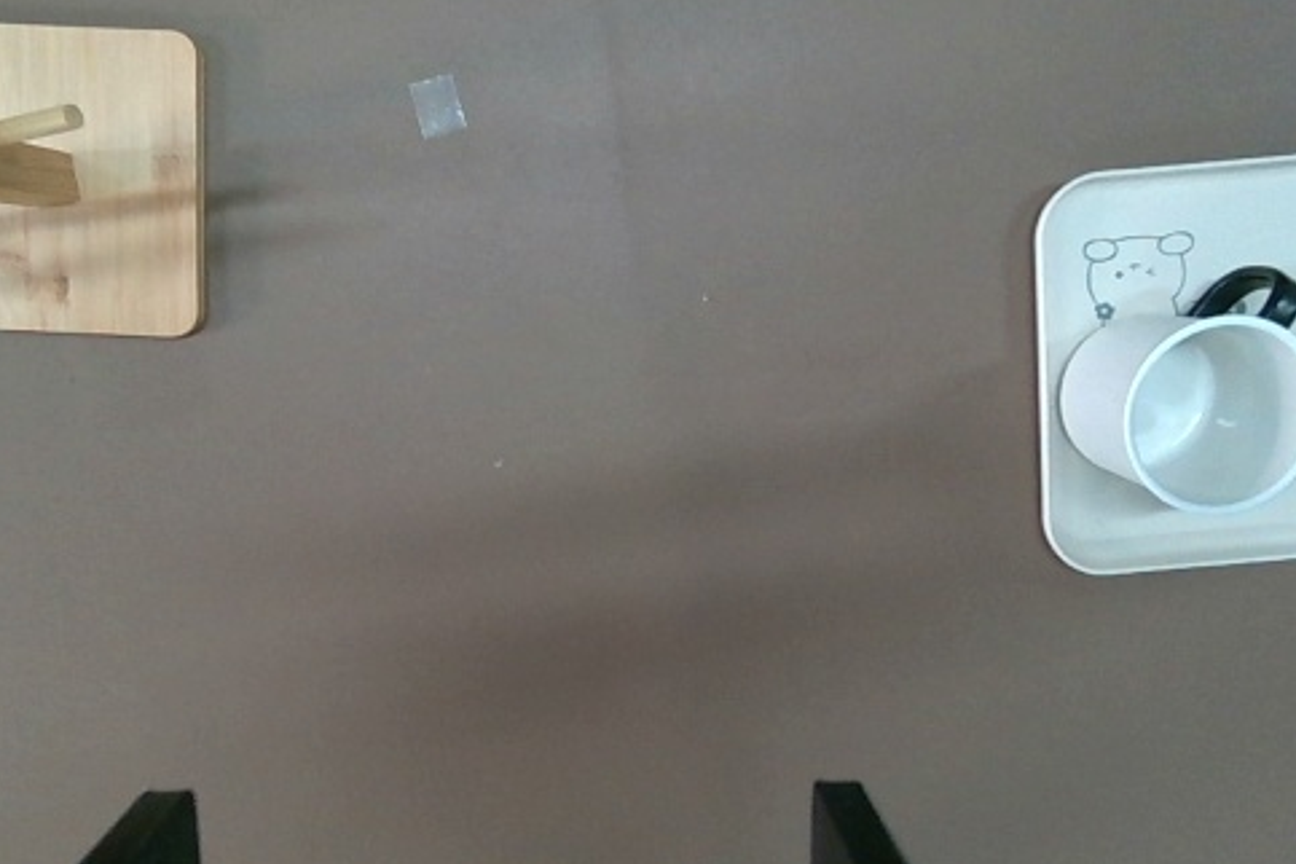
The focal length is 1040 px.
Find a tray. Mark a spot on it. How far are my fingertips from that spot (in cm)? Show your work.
Where the fingertips would meet: at (512, 810), depth ≈ 16.4 cm
Tray: at (1133, 242), depth ≈ 55.6 cm
Ahead = object depth − fingertip depth = 55.6 − 16.4 = 39.2 cm
Right of the fingertips ≈ 31.0 cm
Down from the fingertips ≈ -15.6 cm
Straight-line distance = √(ahead² + right² + down²) = √(39.2² + 31.0² + (-15.6)²) = 52.4 cm
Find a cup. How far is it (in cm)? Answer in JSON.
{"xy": [1198, 406], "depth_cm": 56.9}
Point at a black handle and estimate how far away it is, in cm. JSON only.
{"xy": [1227, 291], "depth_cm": 54.7}
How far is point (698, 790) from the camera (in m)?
0.60
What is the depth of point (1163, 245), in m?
0.56
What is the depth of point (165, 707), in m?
0.60
